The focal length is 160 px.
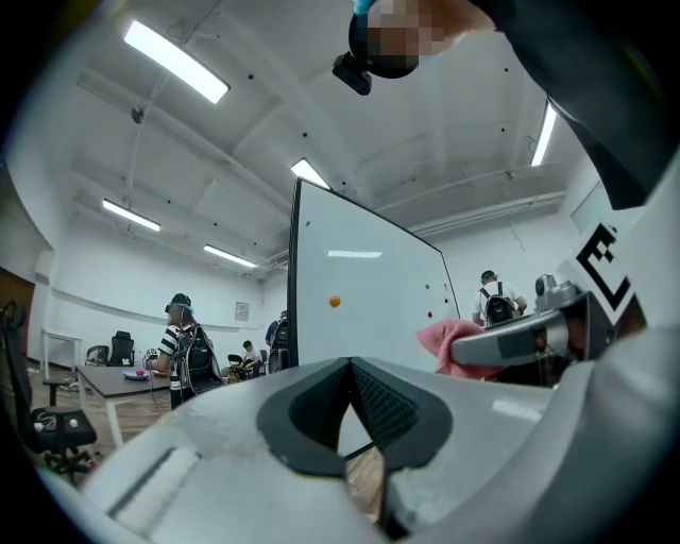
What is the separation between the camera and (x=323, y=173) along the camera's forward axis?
7.659 feet

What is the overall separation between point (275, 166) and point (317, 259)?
8.203 feet

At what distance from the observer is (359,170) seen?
2353 millimetres

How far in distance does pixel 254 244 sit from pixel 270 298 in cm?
176.3

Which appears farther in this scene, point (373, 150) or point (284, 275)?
point (284, 275)

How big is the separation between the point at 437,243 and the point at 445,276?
2.198 m

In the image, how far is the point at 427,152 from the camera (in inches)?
80.17

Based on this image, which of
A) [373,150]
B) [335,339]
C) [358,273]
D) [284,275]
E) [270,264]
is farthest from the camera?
[284,275]

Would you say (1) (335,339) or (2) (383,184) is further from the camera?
(2) (383,184)

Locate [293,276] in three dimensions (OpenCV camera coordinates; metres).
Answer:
(-0.130, 0.002, 0.392)

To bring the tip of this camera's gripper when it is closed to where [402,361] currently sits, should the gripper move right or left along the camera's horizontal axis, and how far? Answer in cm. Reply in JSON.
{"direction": "right", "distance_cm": 19.4}

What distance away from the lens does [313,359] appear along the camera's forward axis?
1.144 feet

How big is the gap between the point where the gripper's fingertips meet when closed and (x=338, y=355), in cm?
31.9

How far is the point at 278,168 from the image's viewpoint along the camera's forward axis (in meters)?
2.110

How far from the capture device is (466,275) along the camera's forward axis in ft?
8.201

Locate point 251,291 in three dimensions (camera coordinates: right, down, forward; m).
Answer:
(-2.883, 0.484, 4.486)

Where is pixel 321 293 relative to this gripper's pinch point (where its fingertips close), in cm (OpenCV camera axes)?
(-7.3, -0.5, 31.4)

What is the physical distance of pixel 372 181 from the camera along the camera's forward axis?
256.2cm

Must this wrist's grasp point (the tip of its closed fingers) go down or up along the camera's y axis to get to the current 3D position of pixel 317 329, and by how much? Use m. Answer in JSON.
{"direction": "down", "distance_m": 0.080}

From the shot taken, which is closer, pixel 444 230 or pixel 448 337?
pixel 448 337

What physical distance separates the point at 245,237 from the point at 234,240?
34.1 centimetres

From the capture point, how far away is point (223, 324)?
3.575 metres

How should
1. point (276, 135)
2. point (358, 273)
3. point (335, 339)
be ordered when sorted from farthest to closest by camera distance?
1. point (276, 135)
2. point (358, 273)
3. point (335, 339)

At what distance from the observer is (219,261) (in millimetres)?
3564

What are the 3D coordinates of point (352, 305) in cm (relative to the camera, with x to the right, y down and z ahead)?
(2.0, 8.9, 47.3)

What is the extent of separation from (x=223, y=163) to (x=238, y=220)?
1267 millimetres

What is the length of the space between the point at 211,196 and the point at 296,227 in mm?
3023
